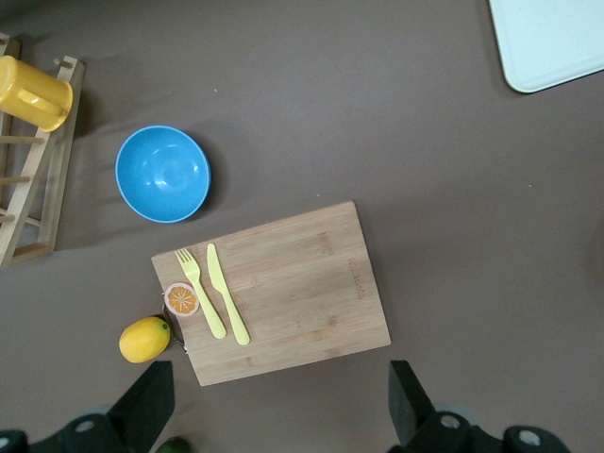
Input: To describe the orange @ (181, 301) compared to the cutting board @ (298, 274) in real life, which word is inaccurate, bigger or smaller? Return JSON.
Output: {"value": "bigger"}
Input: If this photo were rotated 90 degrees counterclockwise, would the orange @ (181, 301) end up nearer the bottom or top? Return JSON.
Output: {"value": "bottom"}
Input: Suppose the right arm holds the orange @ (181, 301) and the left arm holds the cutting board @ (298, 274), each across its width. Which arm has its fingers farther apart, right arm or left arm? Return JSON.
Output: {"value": "left arm"}
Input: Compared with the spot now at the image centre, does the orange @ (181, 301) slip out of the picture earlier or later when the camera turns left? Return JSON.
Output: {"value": "later"}
